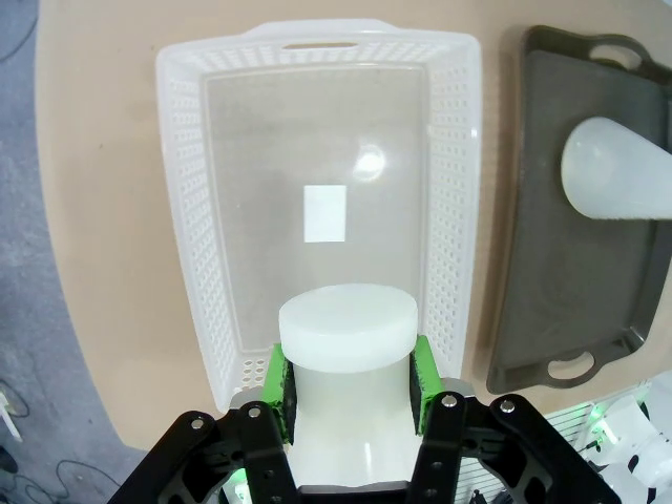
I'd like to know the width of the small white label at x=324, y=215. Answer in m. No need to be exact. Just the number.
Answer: 0.04
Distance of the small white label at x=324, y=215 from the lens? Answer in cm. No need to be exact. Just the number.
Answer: 32
